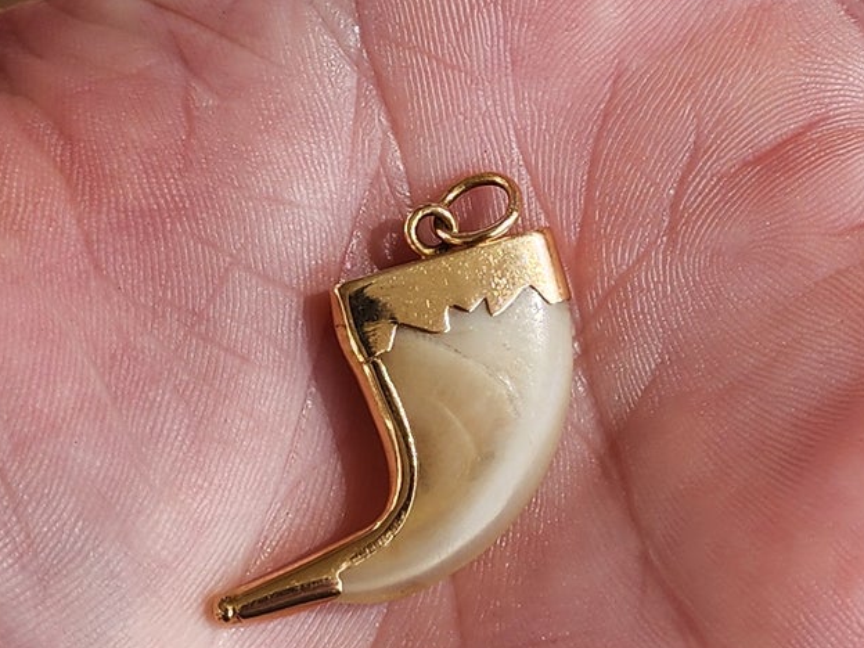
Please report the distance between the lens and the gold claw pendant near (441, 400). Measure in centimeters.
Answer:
The gold claw pendant near (441, 400) sits about 26.8 cm away.
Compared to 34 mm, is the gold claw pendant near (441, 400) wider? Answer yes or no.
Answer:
No
